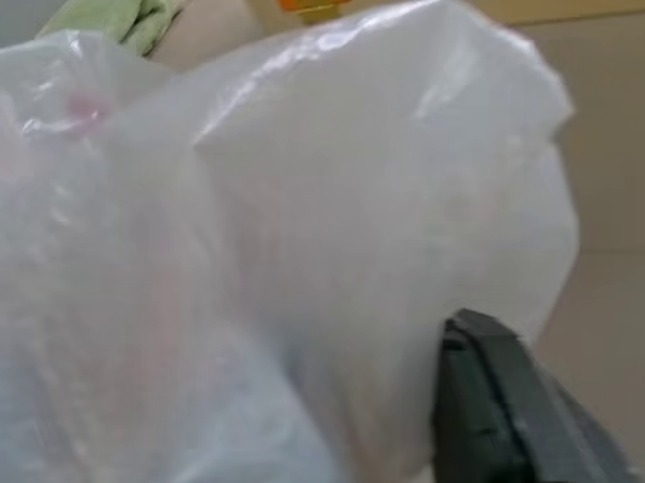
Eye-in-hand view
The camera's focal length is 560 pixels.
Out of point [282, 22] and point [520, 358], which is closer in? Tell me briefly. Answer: Point [520, 358] is in front.
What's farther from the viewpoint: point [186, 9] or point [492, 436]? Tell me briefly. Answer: Point [186, 9] lies farther out.
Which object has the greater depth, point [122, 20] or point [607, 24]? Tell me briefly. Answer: I'd go with point [122, 20].
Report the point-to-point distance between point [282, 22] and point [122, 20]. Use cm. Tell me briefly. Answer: Approximately 18.9 centimetres.
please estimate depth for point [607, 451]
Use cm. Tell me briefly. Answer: 6.7 centimetres or so.
